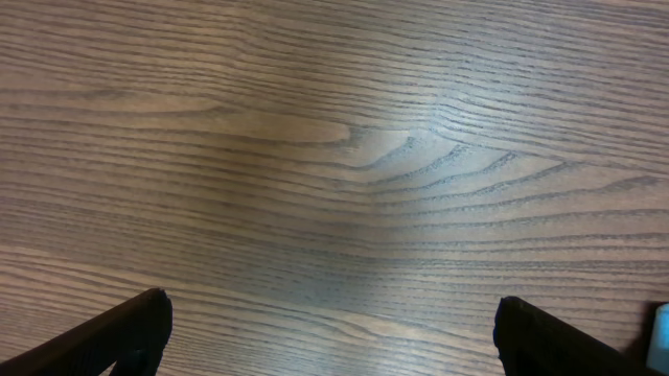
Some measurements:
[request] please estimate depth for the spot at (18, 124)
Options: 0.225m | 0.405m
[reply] 0.225m
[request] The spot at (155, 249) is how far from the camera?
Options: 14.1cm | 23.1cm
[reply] 23.1cm
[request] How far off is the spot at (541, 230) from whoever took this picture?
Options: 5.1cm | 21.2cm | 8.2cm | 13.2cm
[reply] 21.2cm
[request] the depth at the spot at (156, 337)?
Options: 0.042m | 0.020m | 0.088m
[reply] 0.088m
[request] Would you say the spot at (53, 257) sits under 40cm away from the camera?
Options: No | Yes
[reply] Yes
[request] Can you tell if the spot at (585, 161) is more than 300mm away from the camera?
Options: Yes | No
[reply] No
